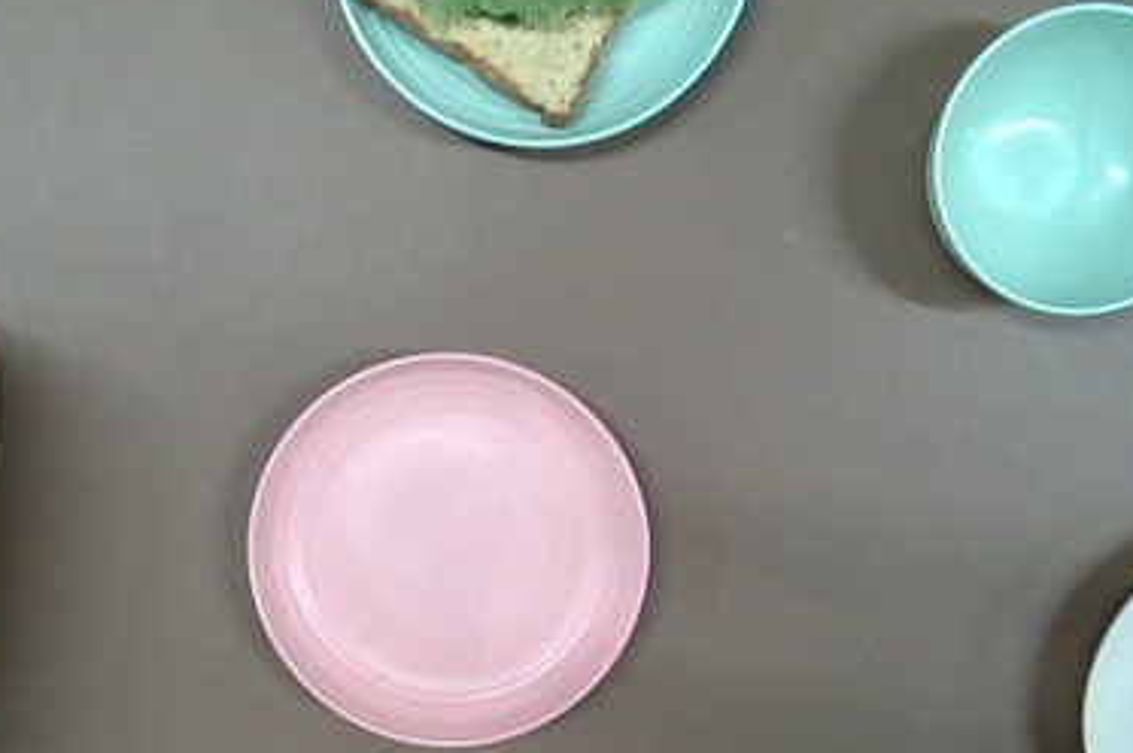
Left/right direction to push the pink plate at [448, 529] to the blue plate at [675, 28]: right.
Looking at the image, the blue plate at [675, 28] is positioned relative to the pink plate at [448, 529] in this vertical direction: up.
